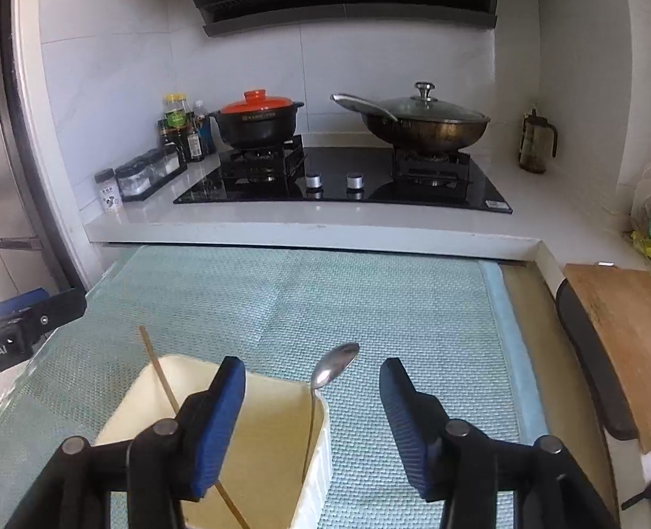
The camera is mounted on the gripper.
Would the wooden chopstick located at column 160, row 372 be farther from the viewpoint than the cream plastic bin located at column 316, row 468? yes
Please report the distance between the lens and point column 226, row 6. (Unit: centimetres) The range from the camera to point column 226, row 6 is 72.2 centimetres.
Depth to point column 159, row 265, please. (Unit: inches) The estimated depth of point column 159, row 265 from the camera is 23.4 inches.
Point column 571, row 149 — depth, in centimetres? The estimated depth of point column 571, row 149 from the camera is 65.6 centimetres.
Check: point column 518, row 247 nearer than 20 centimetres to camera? no
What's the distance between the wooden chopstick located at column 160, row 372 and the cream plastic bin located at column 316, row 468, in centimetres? Straight-line distance, the wooden chopstick located at column 160, row 372 to the cream plastic bin located at column 316, row 468: 15.1 centimetres.
